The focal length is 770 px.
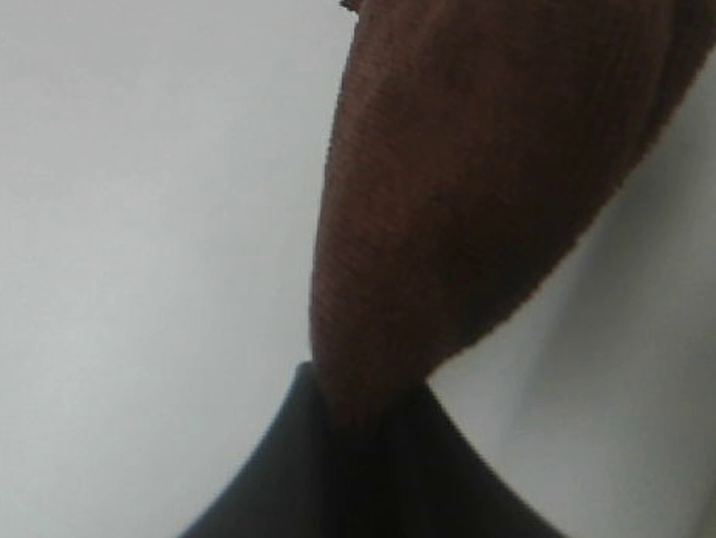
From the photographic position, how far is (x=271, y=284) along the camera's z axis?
31.8 centimetres

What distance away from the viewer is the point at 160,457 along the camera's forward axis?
0.33 m

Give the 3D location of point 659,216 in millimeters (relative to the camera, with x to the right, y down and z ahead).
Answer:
(122, -21, 315)

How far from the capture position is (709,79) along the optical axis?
1.016ft

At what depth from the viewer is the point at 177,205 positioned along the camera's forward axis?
312mm

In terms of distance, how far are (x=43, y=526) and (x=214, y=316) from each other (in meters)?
0.11

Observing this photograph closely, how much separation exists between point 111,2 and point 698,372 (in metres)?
0.28

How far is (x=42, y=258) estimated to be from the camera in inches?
12.42

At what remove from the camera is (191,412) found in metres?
0.32

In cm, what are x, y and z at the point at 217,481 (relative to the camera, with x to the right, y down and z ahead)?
(-5.8, 8.8, 32.7)

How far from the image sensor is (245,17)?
30.3cm

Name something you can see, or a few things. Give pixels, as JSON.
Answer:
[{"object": "towel", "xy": [501, 136]}]

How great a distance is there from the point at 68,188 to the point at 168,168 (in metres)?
0.04

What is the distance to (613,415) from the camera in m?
0.32

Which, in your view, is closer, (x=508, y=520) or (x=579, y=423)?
(x=508, y=520)

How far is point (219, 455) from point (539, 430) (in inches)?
5.21

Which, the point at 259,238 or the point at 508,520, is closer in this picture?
the point at 508,520
